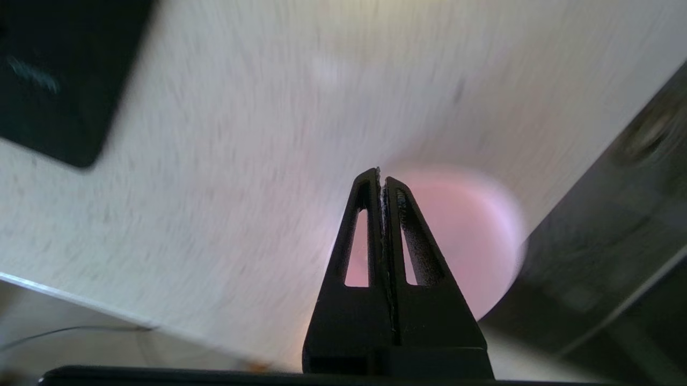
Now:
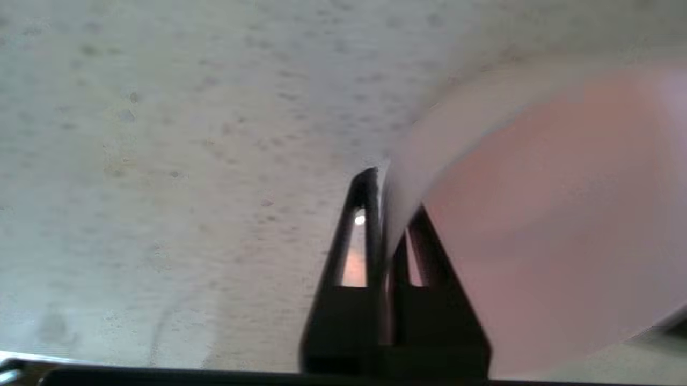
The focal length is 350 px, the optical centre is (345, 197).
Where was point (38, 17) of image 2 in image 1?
[200, 127]
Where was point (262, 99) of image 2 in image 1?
[292, 174]
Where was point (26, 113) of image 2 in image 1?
[175, 167]
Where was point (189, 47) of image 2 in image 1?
[263, 146]
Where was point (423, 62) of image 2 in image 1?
[375, 166]
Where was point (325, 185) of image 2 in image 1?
[317, 224]
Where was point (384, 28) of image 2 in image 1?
[356, 148]
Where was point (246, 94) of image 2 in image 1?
[285, 170]
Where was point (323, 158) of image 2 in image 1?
[319, 208]
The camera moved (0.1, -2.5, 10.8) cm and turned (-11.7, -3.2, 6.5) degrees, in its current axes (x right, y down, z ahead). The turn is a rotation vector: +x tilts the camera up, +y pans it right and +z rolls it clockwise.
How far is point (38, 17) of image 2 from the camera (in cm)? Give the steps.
Match in image 1: (200, 127)
Lens distortion: small
Corrected for the turn = (200, 127) rotated by (11.7, 3.2, -6.5) degrees = (203, 68)
Disparity in x = 203 − 38 = 165 px
Pixels from centre = 203 − 345 = -142 px
Depth = (focal length × move right − pixels from centre × move ahead) / disparity = (350 × 0.1 − (-142) × 10.8) / 165 = (35 − (-1533.6)) / 165 = 1568.6 / 165 = 9.5 cm
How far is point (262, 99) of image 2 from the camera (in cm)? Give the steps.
Match in image 1: (292, 174)
Lens distortion: small
Corrected for the turn = (292, 174) rotated by (11.7, 3.2, -6.5) degrees = (304, 106)
Disparity in x = 304 − 262 = 42 px
Pixels from centre = 304 − 345 = -41 px
Depth = (focal length × move right − pixels from centre × move ahead) / disparity = (350 × 0.1 − (-41) × 10.8) / 42 = (35 − (-442.8)) / 42 = 477.8 / 42 = 11.4 cm
